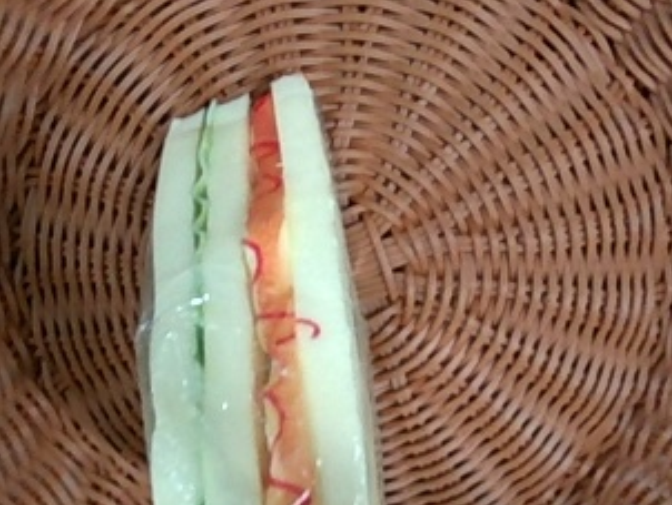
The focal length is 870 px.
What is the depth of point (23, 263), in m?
0.290
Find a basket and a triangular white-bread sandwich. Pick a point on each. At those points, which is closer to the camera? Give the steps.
Basket: at (572, 58), depth: about 26.3 cm
Triangular white-bread sandwich: at (265, 483), depth: about 19.3 cm
Compare the depths: 19.3 < 26.3
Answer: triangular white-bread sandwich
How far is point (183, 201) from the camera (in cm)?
24.2
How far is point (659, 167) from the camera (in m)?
0.269
